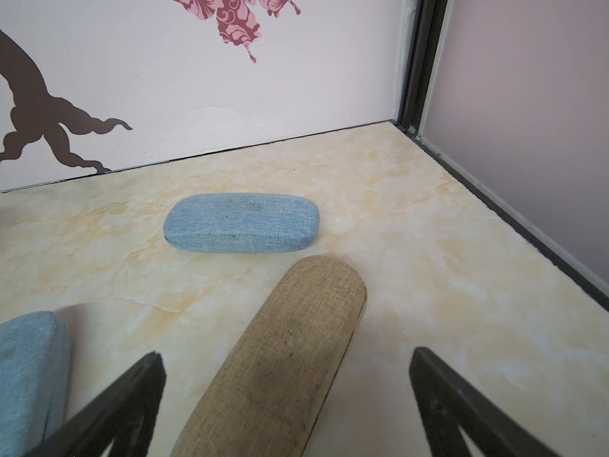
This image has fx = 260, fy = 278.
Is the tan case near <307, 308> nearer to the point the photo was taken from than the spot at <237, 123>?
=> yes
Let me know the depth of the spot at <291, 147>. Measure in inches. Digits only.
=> 18
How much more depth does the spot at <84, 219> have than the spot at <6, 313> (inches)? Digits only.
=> 4
